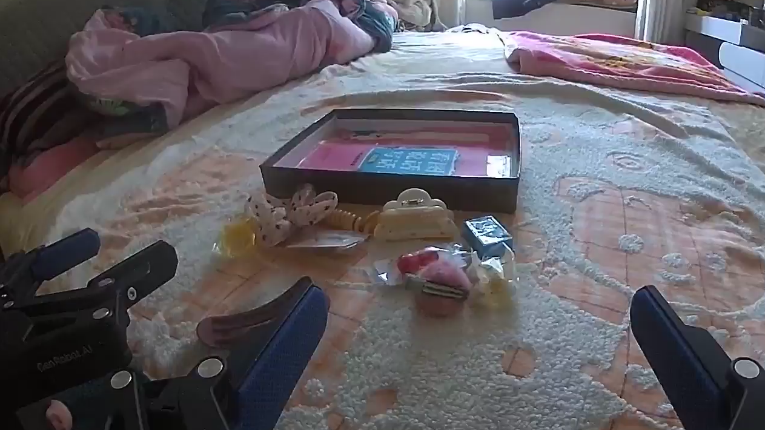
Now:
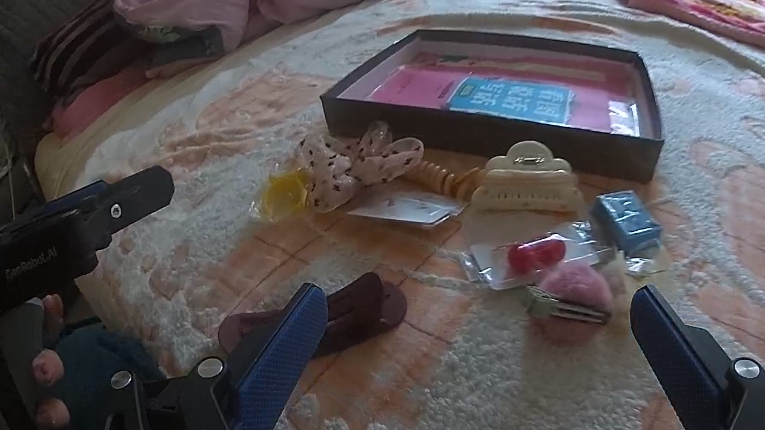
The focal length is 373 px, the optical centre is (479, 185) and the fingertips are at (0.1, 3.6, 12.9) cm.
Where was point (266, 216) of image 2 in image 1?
[226, 253]
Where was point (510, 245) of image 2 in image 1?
[399, 256]
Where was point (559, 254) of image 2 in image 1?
[433, 259]
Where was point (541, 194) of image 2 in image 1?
[424, 225]
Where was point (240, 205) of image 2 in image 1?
[202, 249]
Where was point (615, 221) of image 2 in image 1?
[476, 236]
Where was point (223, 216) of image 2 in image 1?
[189, 257]
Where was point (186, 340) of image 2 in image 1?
[166, 347]
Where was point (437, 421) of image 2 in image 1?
[354, 372]
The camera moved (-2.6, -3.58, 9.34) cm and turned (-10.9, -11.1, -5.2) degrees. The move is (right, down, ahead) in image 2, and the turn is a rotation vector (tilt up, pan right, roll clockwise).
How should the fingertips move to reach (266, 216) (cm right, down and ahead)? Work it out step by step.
Same point in image 1: (226, 253)
Lens distortion: too large to triangulate
Depth by eye ≈ 23.5 cm
Right of the camera ≈ -15.2 cm
Down from the camera ≈ 2.2 cm
Offset = (right, down, depth) - fingertips = (-15.2, 2.2, 23.5) - (0.1, 3.6, 12.9) = (-15.3, -1.4, 10.6) cm
Between the fingers? no
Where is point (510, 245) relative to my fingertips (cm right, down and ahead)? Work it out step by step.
Same point in image 1: (399, 256)
Lens distortion: small
Without the rotation = (399, 256) rotated by (10.9, 11.1, 5.2) degrees = (471, 179)
Shift in y = 179 - 245 = -66 px
Pixels from centre = 179 - 185 = -6 px
Depth = (focal length · move down - pixels from centre · move ahead) / shift = (373 · (-3.58) - (-6) · 9.34) / (-66) = (-1335.34 - (-56.04)) / (-66) = -1279.3 / (-66) = 19.4 cm
Right of the camera = (x - centre x) · depth / focal length = (510 - 479) · 19.4 / 373 = 1.6 cm
Down from the camera = (y - centre y) · depth / focal length = (245 - 185) · 19.4 / 373 = 3.1 cm
Offset = (right, down, depth) - fingertips = (1.6, 3.1, 19.4) - (0.1, 3.6, 12.9) = (1.5, -0.5, 6.5) cm
Between the fingers? no
